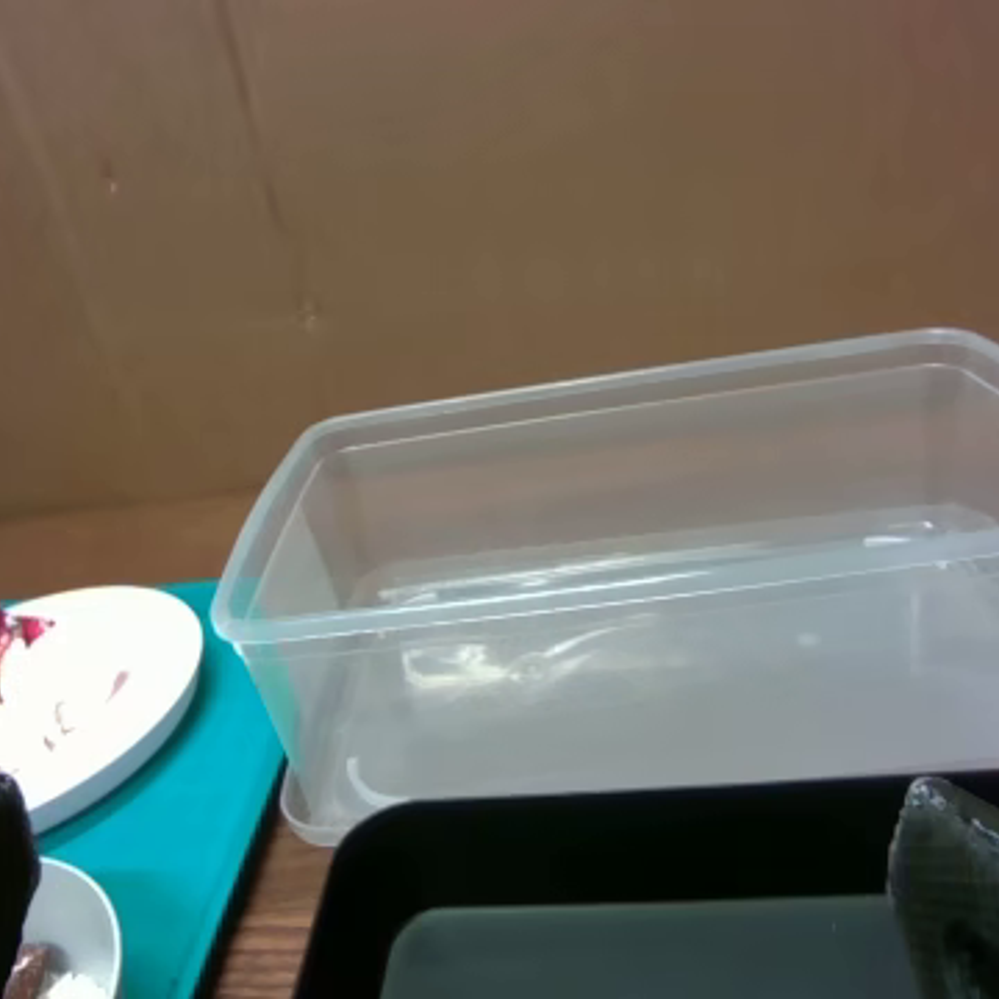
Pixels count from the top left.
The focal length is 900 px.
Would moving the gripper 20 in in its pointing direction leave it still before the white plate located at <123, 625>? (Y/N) N.
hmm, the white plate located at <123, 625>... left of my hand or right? Left.
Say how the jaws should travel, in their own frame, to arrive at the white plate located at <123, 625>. Left 7.1 in, down 7.5 in, forward 13.2 in.
